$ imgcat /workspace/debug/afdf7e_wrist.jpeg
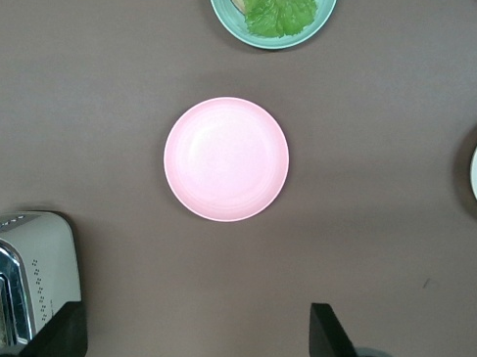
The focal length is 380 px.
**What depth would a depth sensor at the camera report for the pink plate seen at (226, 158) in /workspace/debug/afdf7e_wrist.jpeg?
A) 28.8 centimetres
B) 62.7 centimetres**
B

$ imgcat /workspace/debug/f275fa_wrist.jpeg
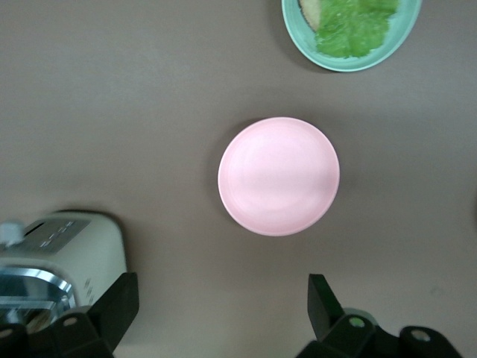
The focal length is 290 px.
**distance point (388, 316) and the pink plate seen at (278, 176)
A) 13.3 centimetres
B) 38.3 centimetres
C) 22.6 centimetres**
B

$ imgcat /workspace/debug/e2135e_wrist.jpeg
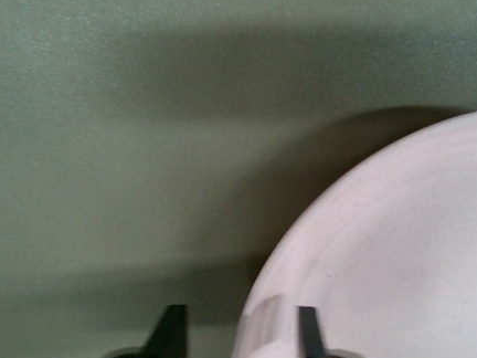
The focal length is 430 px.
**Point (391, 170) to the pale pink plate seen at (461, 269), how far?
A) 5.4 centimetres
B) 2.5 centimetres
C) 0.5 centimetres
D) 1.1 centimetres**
A

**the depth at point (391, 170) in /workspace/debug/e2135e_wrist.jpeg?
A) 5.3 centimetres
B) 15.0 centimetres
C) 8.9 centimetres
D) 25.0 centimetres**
B

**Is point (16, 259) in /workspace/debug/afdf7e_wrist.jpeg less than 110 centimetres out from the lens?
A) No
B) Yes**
B

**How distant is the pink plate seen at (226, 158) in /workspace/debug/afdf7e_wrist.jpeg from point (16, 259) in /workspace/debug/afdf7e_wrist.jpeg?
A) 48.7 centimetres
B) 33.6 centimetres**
B

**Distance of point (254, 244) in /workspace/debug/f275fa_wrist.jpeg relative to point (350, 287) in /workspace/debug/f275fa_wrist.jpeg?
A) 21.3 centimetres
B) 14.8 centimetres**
A

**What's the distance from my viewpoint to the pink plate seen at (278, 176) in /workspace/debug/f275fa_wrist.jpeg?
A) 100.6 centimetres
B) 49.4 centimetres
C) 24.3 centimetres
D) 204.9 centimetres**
B

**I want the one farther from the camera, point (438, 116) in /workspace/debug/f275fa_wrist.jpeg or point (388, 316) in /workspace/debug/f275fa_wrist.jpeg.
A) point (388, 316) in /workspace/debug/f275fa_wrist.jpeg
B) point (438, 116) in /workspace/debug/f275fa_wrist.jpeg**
A

